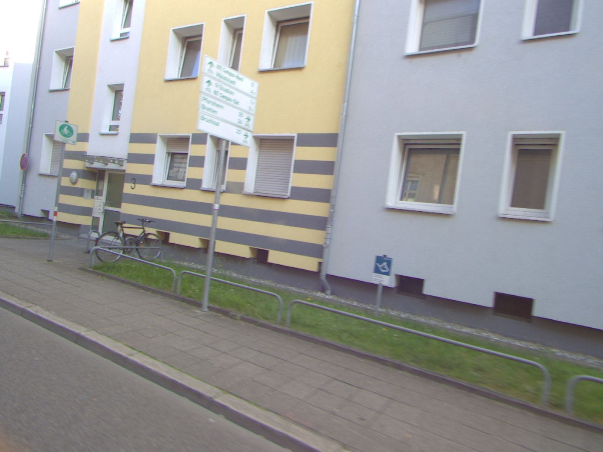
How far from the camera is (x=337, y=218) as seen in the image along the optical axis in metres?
7.51

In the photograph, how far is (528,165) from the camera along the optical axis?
19.8ft

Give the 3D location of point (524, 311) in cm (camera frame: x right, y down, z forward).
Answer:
(362, 134, 581)

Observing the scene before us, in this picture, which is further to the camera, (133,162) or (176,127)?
(133,162)

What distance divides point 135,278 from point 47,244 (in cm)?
565

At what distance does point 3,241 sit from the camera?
10433 mm

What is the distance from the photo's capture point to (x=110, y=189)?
41.9 feet

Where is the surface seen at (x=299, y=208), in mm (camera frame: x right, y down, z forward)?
(-26, -347, 7986)

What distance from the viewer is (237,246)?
8796 millimetres

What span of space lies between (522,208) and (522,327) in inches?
73.9

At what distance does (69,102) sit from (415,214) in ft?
39.2

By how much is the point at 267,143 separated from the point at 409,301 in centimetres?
476

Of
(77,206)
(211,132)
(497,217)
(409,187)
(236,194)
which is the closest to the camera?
(211,132)

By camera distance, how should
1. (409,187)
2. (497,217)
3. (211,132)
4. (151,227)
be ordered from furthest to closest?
(151,227) > (409,187) > (497,217) > (211,132)

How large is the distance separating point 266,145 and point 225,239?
2.37 m

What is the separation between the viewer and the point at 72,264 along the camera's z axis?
327 inches

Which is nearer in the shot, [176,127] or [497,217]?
[497,217]

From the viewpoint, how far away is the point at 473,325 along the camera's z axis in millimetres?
6054

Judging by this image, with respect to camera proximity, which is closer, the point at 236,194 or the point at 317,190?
the point at 317,190

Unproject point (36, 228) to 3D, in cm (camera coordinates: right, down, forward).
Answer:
(-925, 8, 1360)

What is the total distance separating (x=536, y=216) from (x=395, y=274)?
248 cm

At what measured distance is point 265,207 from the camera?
8452 mm

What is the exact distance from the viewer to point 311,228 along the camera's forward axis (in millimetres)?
7806
